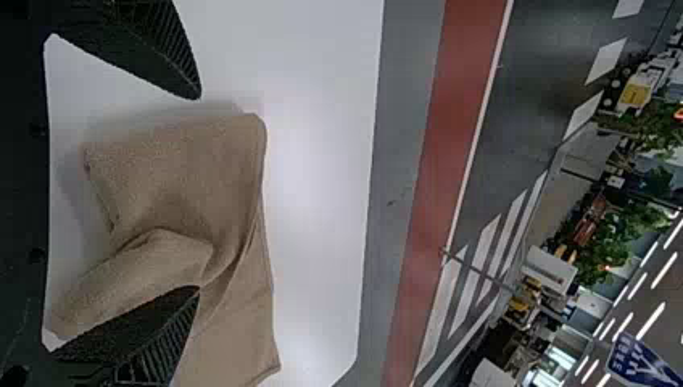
Q: Is it the spot at pixel (x=74, y=207) or the spot at pixel (x=588, y=49) that's closer to the camera? Answer in JSON.
A: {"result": "spot at pixel (x=74, y=207)"}
Q: Could you estimate how far the towel at (x=194, y=178) is from the camera? Give it in metres. Answer in JSON.
A: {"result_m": 0.35}
Q: what is distance of the spot at pixel (x=535, y=258) to the camera
Give it in metres. Answer in JSON.
A: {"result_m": 7.10}
Q: Say the depth of the spot at pixel (x=640, y=39). Give it in metres. Answer in JSON.
A: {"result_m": 7.16}
Q: Has the spot at pixel (x=574, y=100) got more than 2.3m of space between it and the camera? Answer in JSON.
A: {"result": true}
